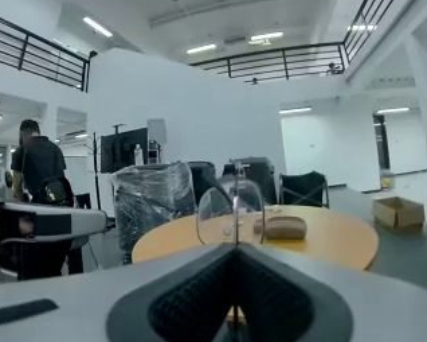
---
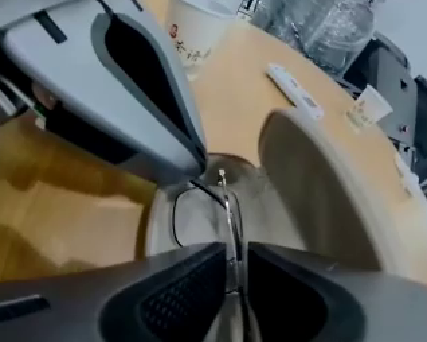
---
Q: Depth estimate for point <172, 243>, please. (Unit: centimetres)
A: 13
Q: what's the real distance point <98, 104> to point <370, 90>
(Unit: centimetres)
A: 45
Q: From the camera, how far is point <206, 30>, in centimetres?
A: 17
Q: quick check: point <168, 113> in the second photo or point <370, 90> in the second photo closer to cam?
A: point <168, 113> in the second photo
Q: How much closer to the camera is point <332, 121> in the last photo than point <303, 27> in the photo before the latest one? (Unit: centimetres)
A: 542
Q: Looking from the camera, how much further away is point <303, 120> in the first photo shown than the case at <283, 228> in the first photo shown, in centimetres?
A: 431
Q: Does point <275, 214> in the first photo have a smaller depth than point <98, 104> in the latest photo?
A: no
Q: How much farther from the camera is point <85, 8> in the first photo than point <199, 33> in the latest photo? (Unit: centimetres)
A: 374
